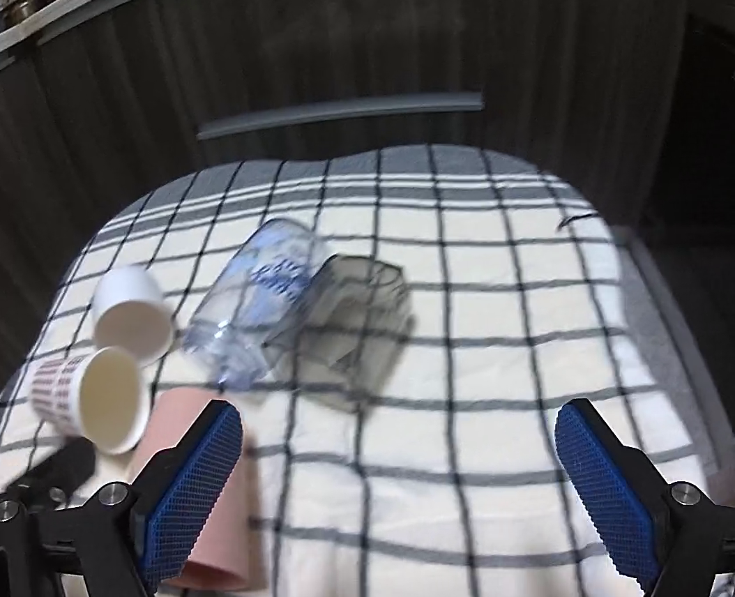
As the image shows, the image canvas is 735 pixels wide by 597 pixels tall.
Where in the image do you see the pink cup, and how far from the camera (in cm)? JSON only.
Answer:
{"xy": [225, 533], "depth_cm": 19.4}

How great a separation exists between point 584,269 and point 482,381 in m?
0.145

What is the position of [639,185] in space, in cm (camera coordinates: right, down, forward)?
(63.1, -26.4, 83.4)

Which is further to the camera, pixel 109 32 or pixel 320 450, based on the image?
pixel 109 32

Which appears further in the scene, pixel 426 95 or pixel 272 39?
pixel 426 95

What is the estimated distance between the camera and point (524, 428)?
0.249 m

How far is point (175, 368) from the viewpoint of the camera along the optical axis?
0.319 metres

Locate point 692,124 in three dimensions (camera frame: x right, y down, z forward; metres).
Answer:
(0.612, -0.331, 0.594)

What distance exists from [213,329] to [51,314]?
28.1cm

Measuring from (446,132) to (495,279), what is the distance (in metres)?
0.563

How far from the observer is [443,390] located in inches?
10.98

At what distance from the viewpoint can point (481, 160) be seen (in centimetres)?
46.7

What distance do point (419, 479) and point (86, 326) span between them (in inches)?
13.64

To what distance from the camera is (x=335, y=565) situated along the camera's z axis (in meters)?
0.206

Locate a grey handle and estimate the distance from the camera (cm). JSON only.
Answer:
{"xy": [342, 114], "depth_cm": 78.3}

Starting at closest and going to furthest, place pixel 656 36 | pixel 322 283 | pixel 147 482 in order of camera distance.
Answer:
pixel 147 482, pixel 322 283, pixel 656 36

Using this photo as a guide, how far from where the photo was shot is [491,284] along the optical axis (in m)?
0.337

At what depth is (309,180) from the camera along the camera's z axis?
0.483 metres

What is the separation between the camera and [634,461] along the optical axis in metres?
0.073
